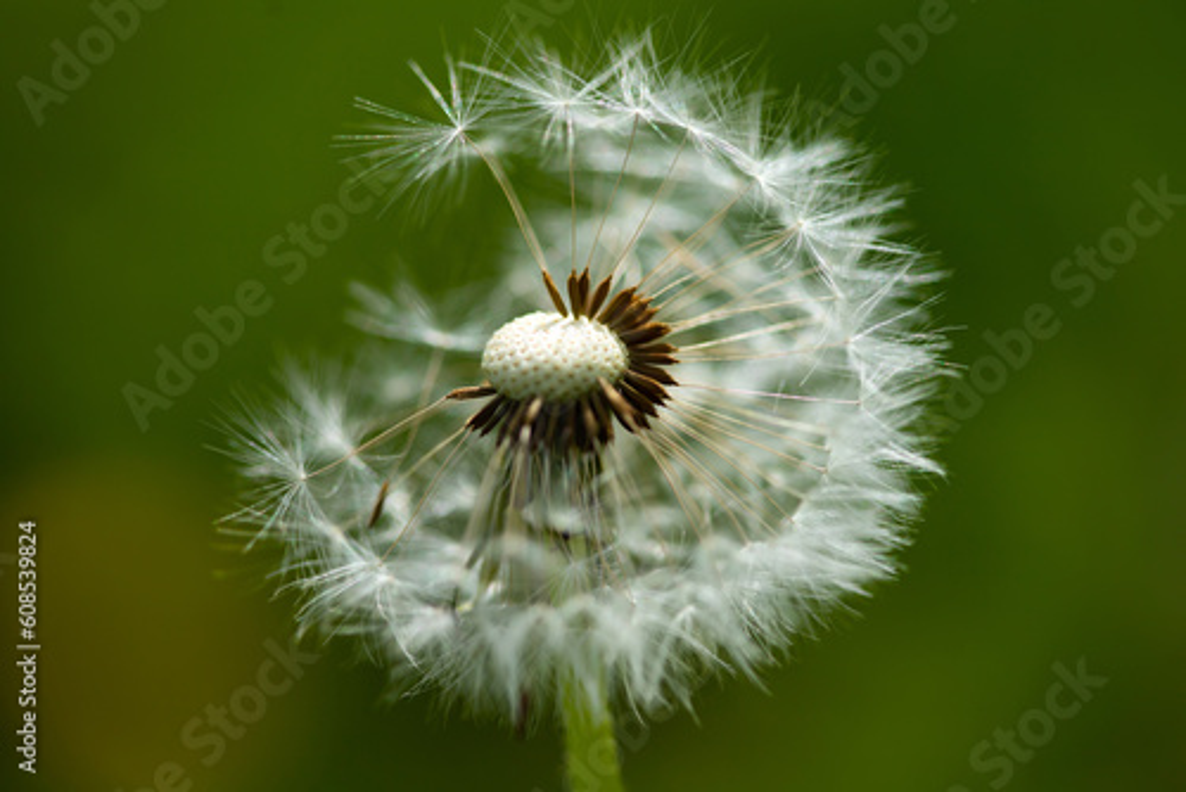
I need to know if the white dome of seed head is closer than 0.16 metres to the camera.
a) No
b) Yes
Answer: b
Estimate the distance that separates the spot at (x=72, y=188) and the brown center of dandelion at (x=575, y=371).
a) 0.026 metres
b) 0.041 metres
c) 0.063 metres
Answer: c
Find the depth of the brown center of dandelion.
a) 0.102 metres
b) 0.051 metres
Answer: a
